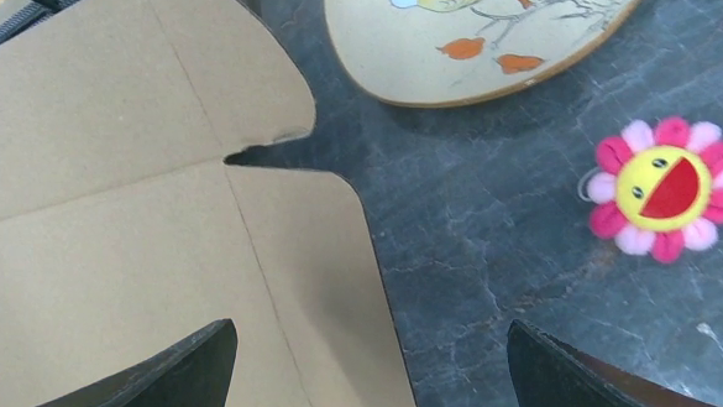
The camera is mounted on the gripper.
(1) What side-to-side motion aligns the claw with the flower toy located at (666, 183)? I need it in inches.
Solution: right 5.3 in
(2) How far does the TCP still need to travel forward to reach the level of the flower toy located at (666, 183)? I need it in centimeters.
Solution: 9.0 cm
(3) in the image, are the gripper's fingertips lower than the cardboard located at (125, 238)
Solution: yes
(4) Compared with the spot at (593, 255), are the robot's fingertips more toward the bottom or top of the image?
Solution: bottom
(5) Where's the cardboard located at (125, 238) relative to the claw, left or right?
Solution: left
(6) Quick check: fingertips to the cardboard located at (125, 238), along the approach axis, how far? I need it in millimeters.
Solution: 57 mm
